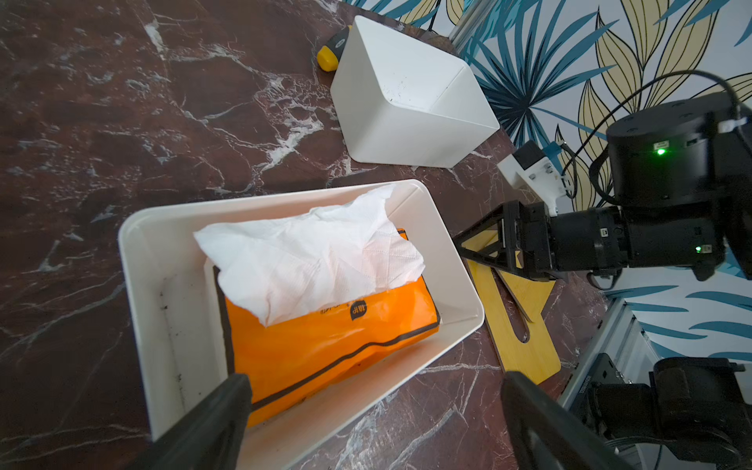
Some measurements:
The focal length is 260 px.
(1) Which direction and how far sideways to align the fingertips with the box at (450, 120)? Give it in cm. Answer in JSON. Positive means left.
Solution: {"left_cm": -9}
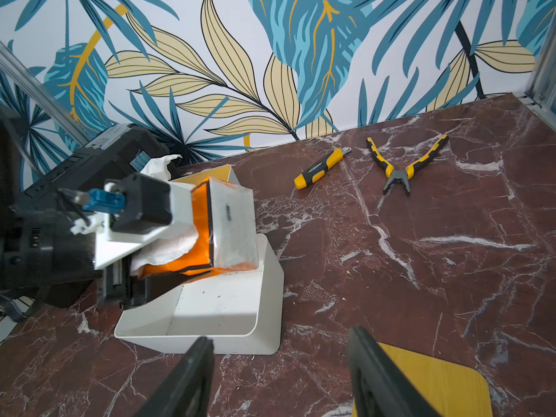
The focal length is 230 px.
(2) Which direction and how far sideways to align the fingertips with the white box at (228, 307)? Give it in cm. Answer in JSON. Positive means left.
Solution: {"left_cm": 9}
